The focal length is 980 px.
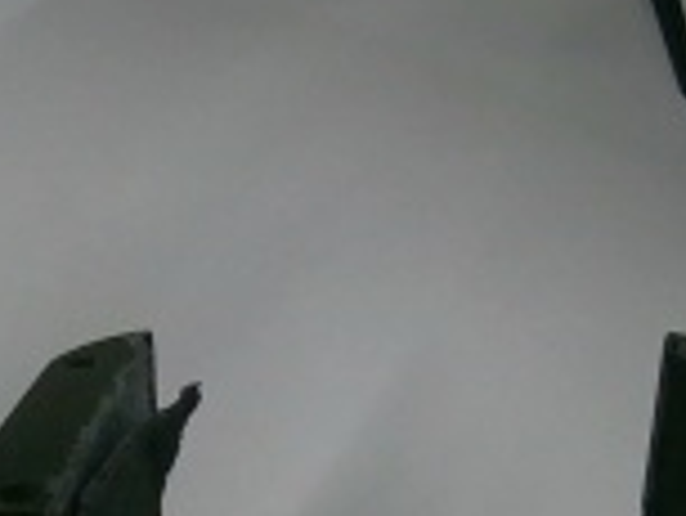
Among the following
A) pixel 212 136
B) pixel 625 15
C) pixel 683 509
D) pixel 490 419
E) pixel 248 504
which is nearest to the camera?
pixel 683 509

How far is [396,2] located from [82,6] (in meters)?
0.086

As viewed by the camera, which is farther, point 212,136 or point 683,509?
point 212,136

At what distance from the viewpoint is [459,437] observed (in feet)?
0.633

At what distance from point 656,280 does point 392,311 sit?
0.217 feet

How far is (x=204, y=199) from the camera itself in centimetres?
22.2

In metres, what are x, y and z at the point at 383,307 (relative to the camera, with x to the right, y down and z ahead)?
(0.009, 0.011, 0.211)

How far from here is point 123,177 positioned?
22.2cm

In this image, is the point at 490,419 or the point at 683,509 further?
the point at 490,419

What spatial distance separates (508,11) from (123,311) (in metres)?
0.151

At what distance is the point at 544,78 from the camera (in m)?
0.270

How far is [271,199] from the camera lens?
22.5cm

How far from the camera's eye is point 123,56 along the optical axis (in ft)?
0.811

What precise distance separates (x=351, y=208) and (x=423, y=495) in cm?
7.3

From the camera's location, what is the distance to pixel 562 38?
28.3cm

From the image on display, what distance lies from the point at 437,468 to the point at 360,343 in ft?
0.104

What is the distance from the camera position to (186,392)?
0.184 meters

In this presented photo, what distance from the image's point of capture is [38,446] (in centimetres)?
7.5

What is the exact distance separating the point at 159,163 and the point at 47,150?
0.025 metres

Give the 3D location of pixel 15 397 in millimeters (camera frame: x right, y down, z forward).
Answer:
(-62, 27, 182)

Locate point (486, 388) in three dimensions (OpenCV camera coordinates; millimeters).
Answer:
(30, 27, 202)

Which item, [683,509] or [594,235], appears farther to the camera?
[594,235]

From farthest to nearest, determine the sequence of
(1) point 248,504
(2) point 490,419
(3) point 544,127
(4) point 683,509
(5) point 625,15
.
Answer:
(5) point 625,15, (3) point 544,127, (2) point 490,419, (1) point 248,504, (4) point 683,509
